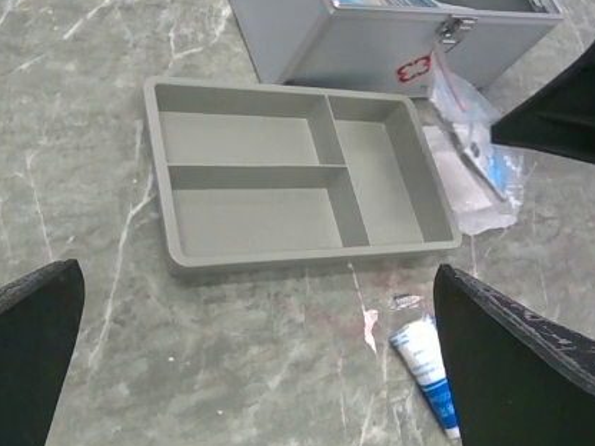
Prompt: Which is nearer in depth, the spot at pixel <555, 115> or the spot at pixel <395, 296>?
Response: The spot at pixel <555, 115>.

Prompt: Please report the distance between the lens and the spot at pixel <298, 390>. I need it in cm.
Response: 41.1 cm.

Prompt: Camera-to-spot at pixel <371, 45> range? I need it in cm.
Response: 47.3 cm.

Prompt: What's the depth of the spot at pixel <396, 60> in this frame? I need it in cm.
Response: 50.9 cm.

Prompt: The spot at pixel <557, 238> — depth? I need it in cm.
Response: 59.3 cm.

